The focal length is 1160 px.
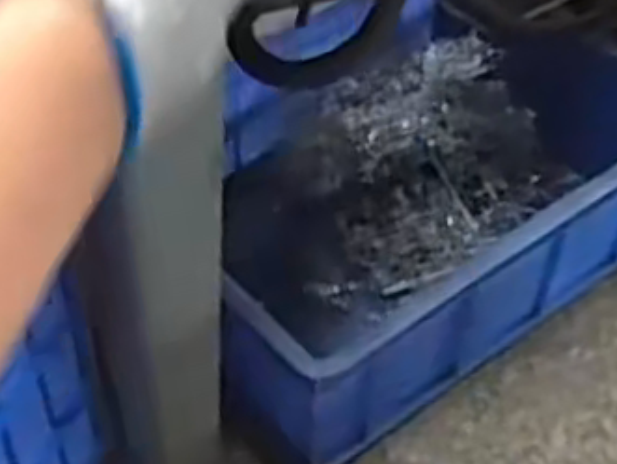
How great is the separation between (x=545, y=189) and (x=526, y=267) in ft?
0.55

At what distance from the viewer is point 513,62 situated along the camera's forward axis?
1.26m

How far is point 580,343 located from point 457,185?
0.20 m

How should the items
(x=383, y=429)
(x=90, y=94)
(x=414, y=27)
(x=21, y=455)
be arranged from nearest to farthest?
1. (x=90, y=94)
2. (x=21, y=455)
3. (x=383, y=429)
4. (x=414, y=27)

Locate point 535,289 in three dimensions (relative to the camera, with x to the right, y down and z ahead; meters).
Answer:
(0.211, 0.054, 1.108)

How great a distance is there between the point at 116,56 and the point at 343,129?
904mm

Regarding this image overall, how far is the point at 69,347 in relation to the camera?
860 mm

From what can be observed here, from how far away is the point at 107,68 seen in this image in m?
0.28

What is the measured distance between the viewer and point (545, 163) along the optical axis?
4.124 ft

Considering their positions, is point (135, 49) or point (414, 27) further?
point (414, 27)

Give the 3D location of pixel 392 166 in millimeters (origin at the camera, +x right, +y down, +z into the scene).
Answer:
(85, -67, 1198)

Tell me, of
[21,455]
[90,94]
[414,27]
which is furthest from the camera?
[414,27]

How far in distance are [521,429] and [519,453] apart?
0.083ft

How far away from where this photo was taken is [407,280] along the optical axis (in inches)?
45.06

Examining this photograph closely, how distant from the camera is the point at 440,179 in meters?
1.21

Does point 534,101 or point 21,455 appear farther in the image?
point 534,101

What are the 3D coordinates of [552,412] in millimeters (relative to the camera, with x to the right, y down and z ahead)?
(221, 164, 1084)

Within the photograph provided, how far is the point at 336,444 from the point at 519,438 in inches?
7.09

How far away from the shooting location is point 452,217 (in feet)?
3.92

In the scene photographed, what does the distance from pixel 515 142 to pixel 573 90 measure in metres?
0.08

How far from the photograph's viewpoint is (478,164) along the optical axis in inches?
48.13

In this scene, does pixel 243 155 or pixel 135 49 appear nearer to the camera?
pixel 135 49

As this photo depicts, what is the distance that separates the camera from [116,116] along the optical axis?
287 mm
